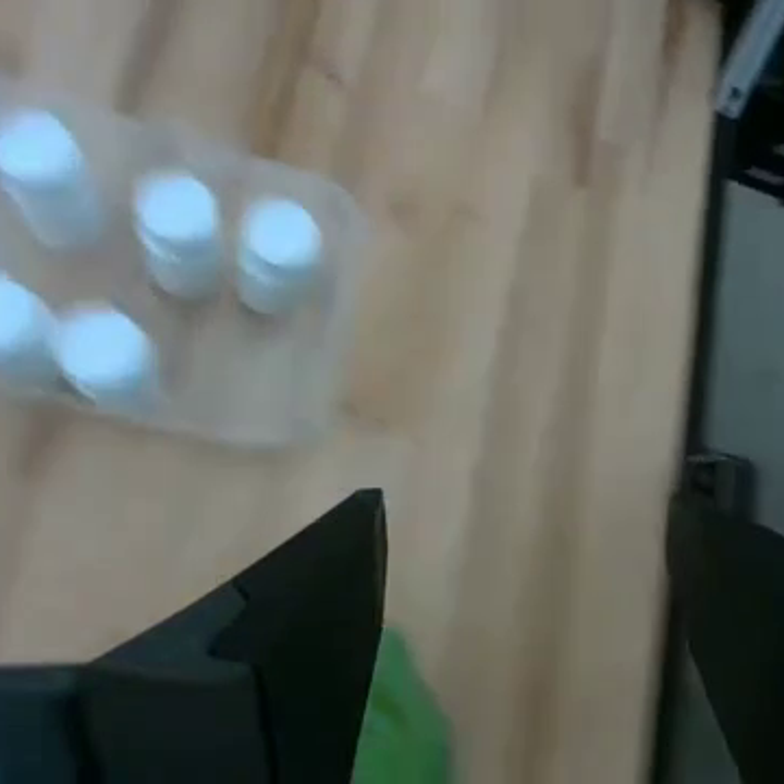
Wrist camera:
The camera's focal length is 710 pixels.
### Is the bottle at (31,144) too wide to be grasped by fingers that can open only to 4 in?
No.

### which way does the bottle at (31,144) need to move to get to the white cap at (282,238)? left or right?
right

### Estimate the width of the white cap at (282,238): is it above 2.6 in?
No.

